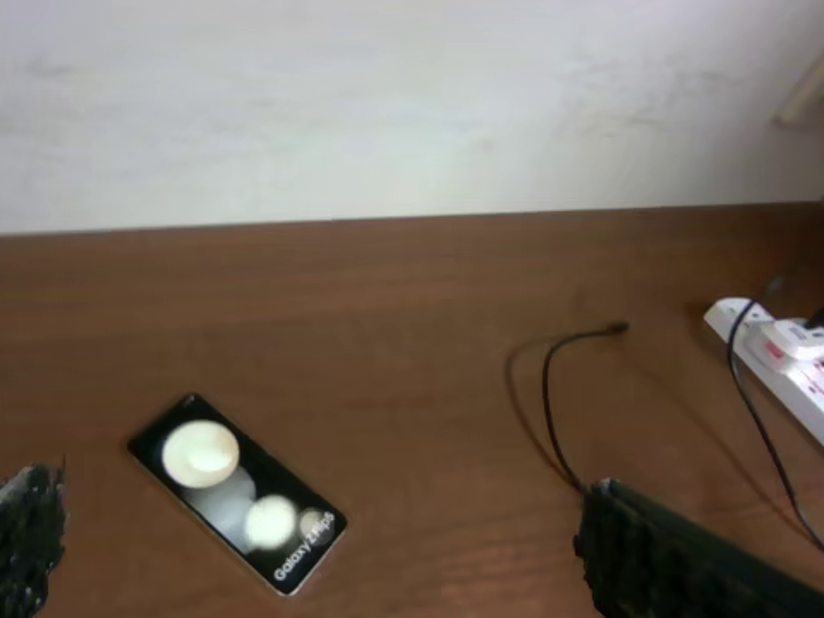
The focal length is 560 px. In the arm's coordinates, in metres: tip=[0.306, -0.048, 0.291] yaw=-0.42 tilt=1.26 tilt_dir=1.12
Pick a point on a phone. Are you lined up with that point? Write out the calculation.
Phone: at (275, 522)
Where the gripper would land if lowered vertically: below the image
Offset right in the image ≈ -0.004 m
Offset up in the image ≈ 0.133 m
Image right, in the arm's axes = (cos(yaw), sin(yaw)) = (cos(-0.42), sin(-0.42)) = (0.913, -0.408)
Image up, in the arm's axes = (-sin(yaw), cos(yaw)) = (0.408, 0.913)
Move = offset right × image right + offset up × image up = -0.004 × (0.913, -0.408) + 0.133 × (0.408, 0.913) = (0.051, 0.123) m
New position = tip + move = (0.306, -0.048) + (0.051, 0.123) = (0.357, 0.075) m
Length of the move = √(0.051² + 0.123²) = 0.133 m
Lined up (within 0.02 m)? 0.133 ≥ 0.02, so no
